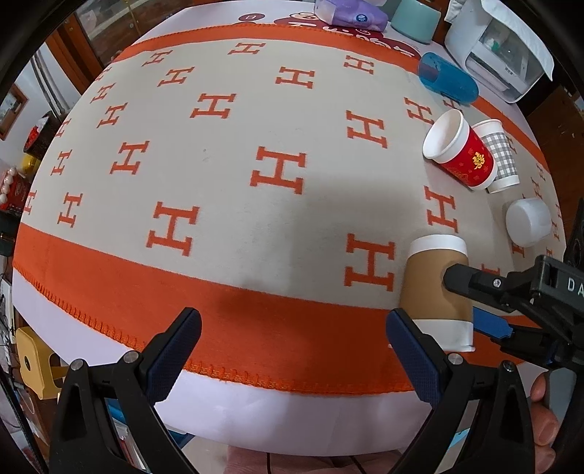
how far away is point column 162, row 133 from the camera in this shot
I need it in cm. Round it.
20
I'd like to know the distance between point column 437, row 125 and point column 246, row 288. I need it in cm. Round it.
27
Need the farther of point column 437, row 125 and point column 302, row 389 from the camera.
point column 437, row 125
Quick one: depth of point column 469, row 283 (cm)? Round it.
10
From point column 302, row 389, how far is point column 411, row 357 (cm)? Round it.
11
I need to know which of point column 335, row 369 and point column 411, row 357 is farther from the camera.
point column 335, row 369
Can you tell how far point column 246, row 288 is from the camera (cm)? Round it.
17
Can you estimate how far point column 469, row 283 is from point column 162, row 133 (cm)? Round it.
30
